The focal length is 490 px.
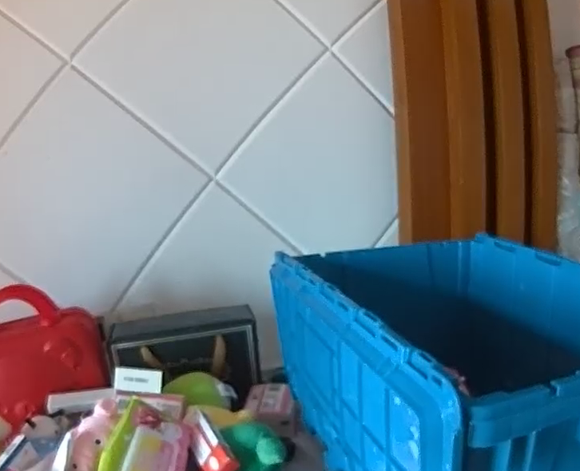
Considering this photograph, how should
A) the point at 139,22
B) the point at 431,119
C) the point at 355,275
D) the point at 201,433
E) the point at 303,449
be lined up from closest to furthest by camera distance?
the point at 201,433 → the point at 303,449 → the point at 355,275 → the point at 139,22 → the point at 431,119

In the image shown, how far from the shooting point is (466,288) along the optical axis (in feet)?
2.963

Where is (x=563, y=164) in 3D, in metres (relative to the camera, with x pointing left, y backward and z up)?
(-0.786, -1.294, 0.243)

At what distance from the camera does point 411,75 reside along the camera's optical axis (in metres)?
1.097

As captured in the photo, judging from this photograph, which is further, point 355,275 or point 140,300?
point 140,300

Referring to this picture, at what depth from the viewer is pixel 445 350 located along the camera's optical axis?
0.901 meters

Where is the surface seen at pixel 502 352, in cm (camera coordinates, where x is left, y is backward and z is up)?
(-36.8, -78.9, -19.2)

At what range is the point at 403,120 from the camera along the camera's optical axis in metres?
1.120

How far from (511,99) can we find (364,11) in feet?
1.402

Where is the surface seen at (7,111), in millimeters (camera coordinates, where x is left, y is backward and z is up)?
(584, -903, 289)

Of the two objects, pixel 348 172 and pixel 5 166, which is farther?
pixel 348 172

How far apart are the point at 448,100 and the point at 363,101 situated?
0.203 m

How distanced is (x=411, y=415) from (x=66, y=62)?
3.171 ft

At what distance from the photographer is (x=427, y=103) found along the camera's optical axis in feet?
3.669

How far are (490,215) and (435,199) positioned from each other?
0.180 metres

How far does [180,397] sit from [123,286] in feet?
1.259

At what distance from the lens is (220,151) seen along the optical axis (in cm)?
107.7

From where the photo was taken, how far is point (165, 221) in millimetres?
1053

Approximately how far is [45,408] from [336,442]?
52.5cm

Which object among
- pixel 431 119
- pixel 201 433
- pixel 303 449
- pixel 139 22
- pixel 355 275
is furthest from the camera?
pixel 431 119

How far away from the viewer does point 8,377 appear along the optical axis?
2.358 feet

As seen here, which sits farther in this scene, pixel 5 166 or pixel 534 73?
pixel 534 73

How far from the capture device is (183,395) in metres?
0.735
